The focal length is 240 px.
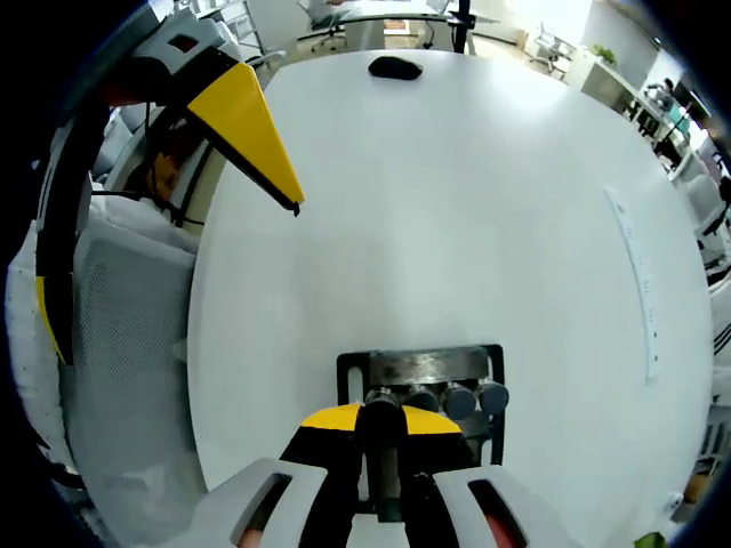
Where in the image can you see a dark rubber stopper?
(379, 417)

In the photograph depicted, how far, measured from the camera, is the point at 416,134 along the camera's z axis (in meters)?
0.25

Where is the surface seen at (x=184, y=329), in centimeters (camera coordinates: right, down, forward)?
(-23.1, 4.6, 22.0)

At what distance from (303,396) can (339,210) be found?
6.86 inches

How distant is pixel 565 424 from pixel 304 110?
0.52m

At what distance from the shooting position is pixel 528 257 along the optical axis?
8.01 inches

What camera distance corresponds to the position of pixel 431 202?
22.3cm

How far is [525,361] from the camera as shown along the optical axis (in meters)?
0.18

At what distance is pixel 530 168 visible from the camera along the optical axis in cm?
23.3

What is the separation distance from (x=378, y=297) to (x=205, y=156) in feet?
6.00

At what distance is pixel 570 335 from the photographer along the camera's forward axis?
0.594 feet

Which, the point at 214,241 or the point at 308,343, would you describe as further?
the point at 214,241

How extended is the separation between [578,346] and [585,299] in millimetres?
52

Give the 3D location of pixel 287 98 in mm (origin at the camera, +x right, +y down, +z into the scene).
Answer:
(-156, -333, 300)

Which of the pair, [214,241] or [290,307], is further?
[214,241]

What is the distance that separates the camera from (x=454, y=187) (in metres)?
0.23

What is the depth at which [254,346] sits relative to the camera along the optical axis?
0.642 feet

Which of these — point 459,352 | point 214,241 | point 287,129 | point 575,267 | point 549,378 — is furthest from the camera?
point 287,129
